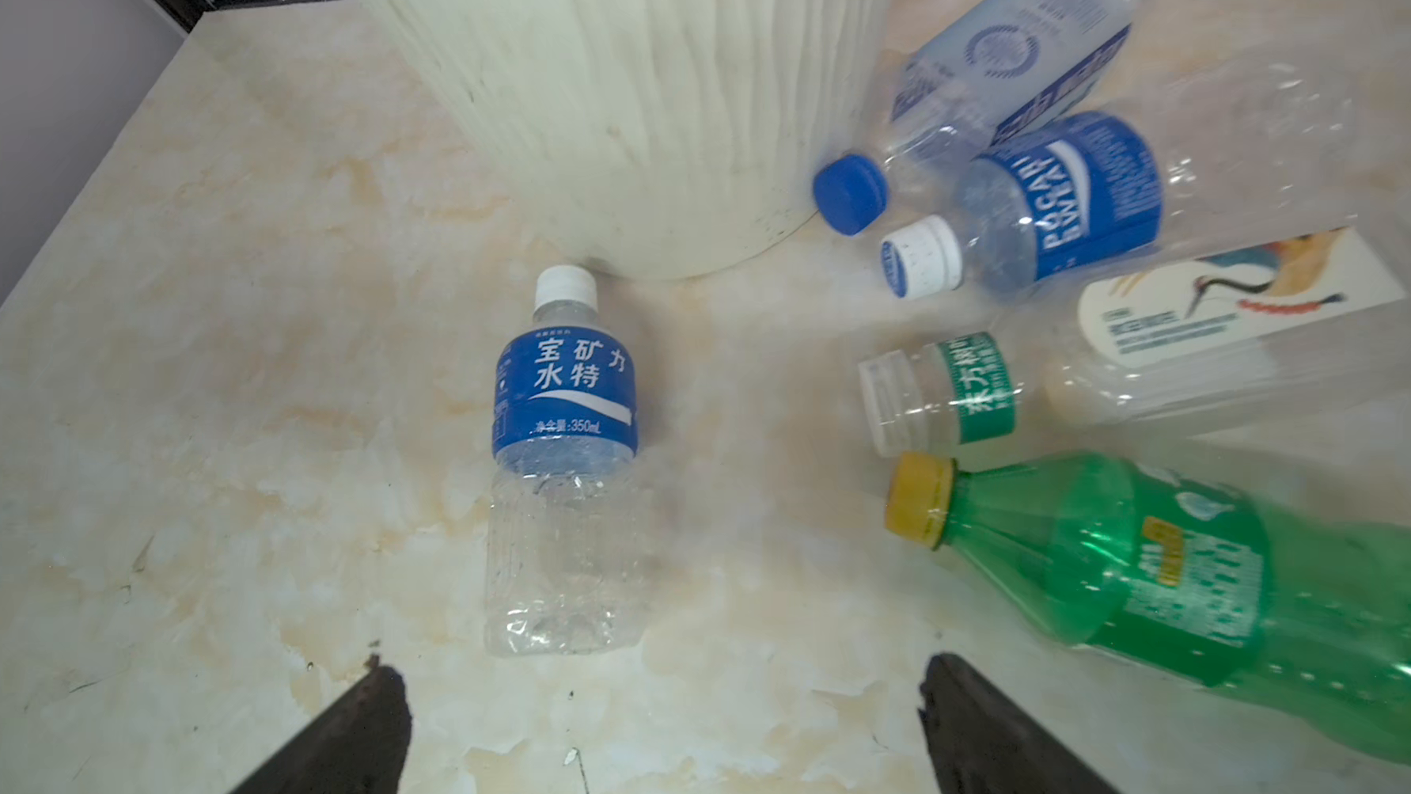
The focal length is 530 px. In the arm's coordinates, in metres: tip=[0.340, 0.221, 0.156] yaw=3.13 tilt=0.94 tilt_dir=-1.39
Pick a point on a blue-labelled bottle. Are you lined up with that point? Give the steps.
Blue-labelled bottle: pixel (1216, 148)
Spot straight below the gripper: (746, 671)
Gap right in the image ≈ 0.191 m
Gap up in the image ≈ 0.160 m
Image right, in the arm's axes = (cos(yaw), sin(yaw)) = (cos(3.13), sin(3.13)) = (-1.000, 0.012)
Image up, in the arm's axes = (-sin(yaw), cos(yaw)) = (-0.012, -1.000)
Move = gap right * image right + gap up * image up = 0.191 * (-1.000, 0.012) + 0.160 * (-0.012, -1.000) = (-0.193, -0.158) m
New position = tip + move = (0.340, 0.221) + (-0.193, -0.158) = (0.147, 0.063) m
Distance to move = sqrt((-0.193)^2 + (-0.158)^2) = 0.249 m
Lined up (within 0.02 m)? 0.249 >= 0.02, so no
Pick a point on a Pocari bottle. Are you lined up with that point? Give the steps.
Pocari bottle: pixel (536, 603)
Spot straight below the gripper: (746, 671)
Gap right in the image ≈ -0.094 m
Gap up in the image ≈ 0.027 m
Image right, in the arm's axes = (cos(yaw), sin(yaw)) = (cos(3.13), sin(3.13)) = (-1.000, 0.012)
Image up, in the arm's axes = (-sin(yaw), cos(yaw)) = (-0.012, -1.000)
Move = gap right * image right + gap up * image up = -0.094 * (-1.000, 0.012) + 0.027 * (-0.012, -1.000) = (0.094, -0.028) m
New position = tip + move = (0.340, 0.221) + (0.094, -0.028) = (0.434, 0.193) m
Distance to move = sqrt(0.094^2 + (-0.028)^2) = 0.098 m
Lined up (within 0.02 m)? 0.098 >= 0.02, so no
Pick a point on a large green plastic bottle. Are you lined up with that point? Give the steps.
Large green plastic bottle: pixel (1147, 564)
Spot straight below the gripper: (746, 671)
Gap right in the image ≈ 0.123 m
Gap up in the image ≈ 0.026 m
Image right, in the arm's axes = (cos(yaw), sin(yaw)) = (cos(3.13), sin(3.13)) = (-1.000, 0.012)
Image up, in the arm's axes = (-sin(yaw), cos(yaw)) = (-0.012, -1.000)
Move = gap right * image right + gap up * image up = 0.123 * (-1.000, 0.012) + 0.026 * (-0.012, -1.000) = (-0.123, -0.025) m
New position = tip + move = (0.340, 0.221) + (-0.123, -0.025) = (0.217, 0.196) m
Distance to move = sqrt((-0.123)^2 + (-0.025)^2) = 0.126 m
Lined up (within 0.02 m)? 0.126 >= 0.02, so no
